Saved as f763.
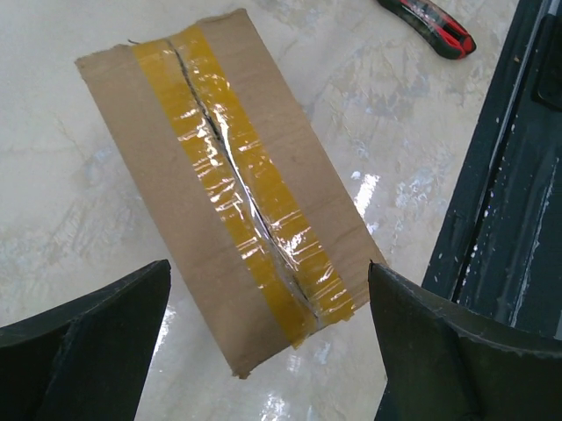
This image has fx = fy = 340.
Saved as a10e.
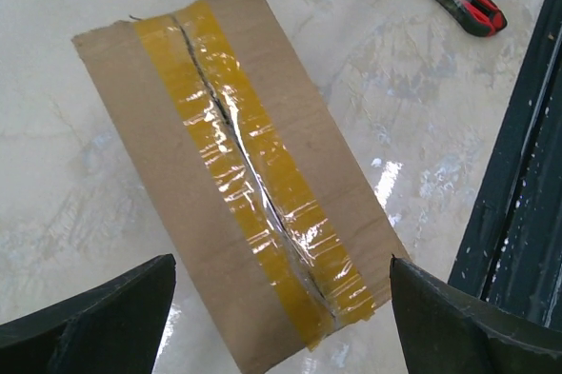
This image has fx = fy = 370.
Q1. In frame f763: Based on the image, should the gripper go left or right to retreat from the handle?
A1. left

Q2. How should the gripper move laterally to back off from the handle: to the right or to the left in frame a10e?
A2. left

